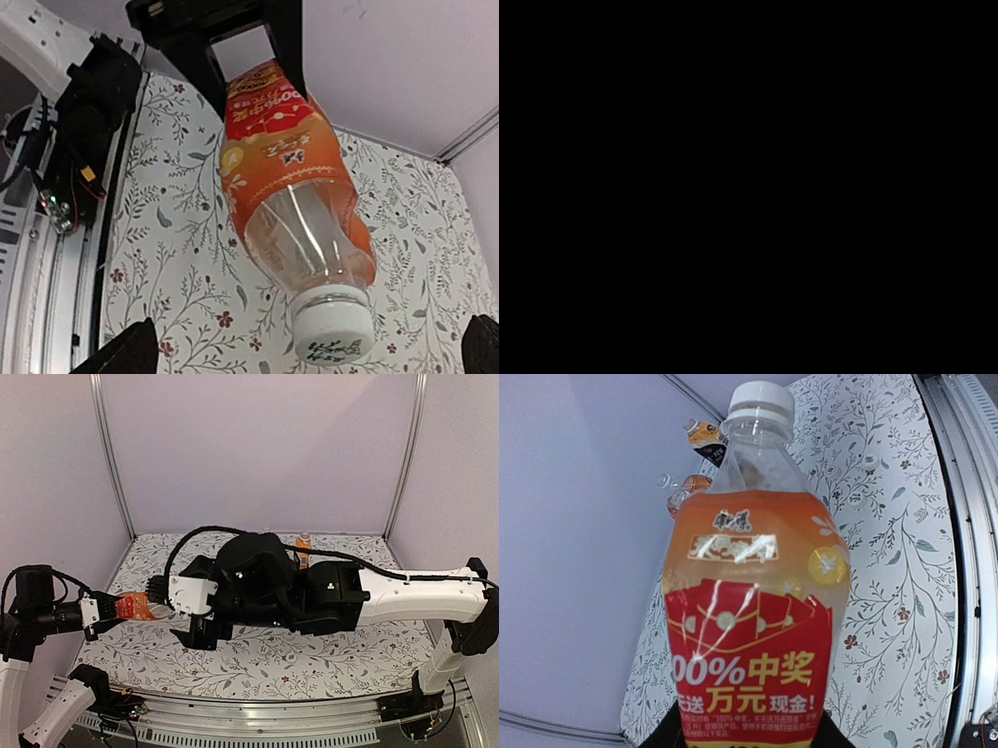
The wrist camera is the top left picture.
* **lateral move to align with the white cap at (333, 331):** right: 0.8 cm
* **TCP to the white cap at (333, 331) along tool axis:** 1.3 cm
